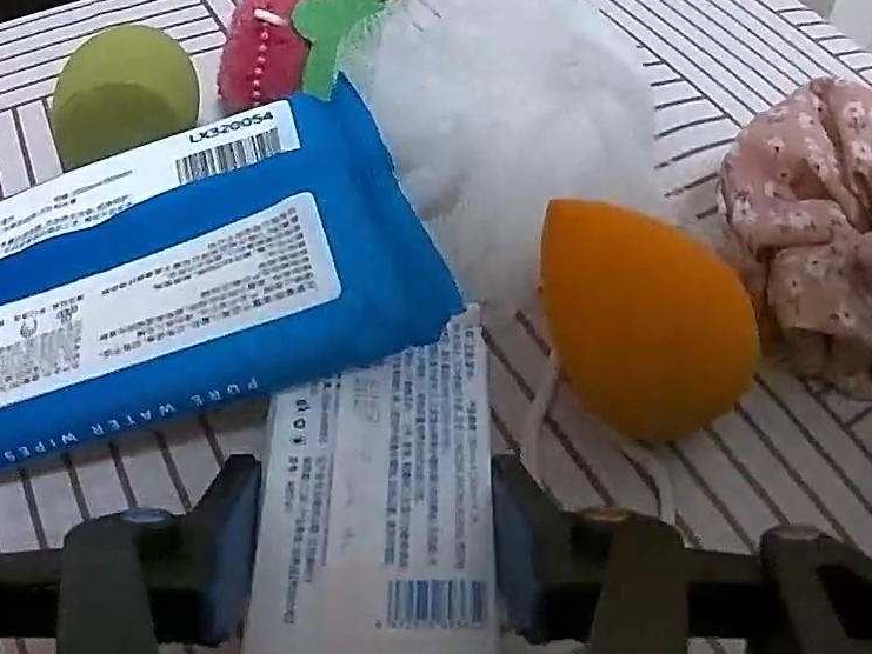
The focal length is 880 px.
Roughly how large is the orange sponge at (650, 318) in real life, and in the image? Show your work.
Actual size ≈ 4.6 cm
Endpoints: (619, 208), (684, 434)
Apparent size = √((684 - 619)² + (434 - 208)²) = 235 px
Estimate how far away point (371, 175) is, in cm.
17.6
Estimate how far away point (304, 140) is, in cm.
18.5
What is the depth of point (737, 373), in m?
0.158
